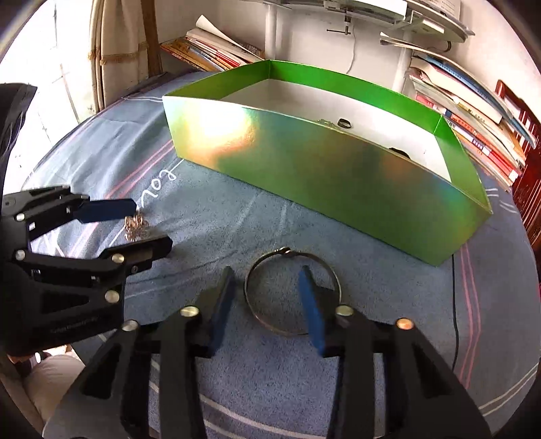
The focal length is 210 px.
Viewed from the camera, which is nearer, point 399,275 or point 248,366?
point 248,366

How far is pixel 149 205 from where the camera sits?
0.16 meters

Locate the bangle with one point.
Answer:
(291, 292)

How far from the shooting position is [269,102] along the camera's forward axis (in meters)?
0.30

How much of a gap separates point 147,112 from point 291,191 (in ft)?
1.08

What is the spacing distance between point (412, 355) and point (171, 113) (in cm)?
22.4

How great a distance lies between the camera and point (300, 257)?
13.9cm

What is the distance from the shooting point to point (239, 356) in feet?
0.32

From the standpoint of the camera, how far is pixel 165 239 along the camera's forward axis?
0.415 ft

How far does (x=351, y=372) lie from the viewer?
45 millimetres

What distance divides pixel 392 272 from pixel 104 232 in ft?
0.78

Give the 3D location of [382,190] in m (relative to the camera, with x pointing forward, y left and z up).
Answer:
(0.115, -0.072, 0.018)

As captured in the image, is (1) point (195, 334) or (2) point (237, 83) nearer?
(1) point (195, 334)

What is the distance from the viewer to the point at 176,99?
0.14 meters

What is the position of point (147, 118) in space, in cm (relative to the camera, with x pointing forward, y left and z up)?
(28.2, 20.5, 17.4)

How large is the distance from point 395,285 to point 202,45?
61.5 cm

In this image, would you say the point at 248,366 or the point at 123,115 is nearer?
the point at 248,366

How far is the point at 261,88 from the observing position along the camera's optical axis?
0.908ft
